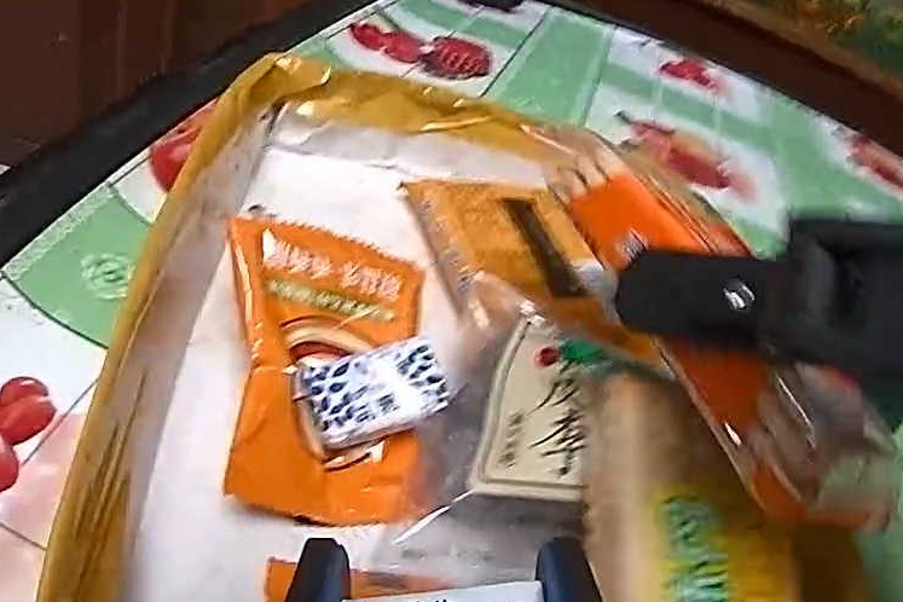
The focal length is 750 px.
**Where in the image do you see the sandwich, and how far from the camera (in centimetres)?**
There isn't a sandwich in this view.

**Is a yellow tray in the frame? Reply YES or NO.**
YES

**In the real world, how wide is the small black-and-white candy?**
Looks like 2.2 cm.

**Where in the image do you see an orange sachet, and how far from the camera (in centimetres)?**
276,457, 17.3 cm

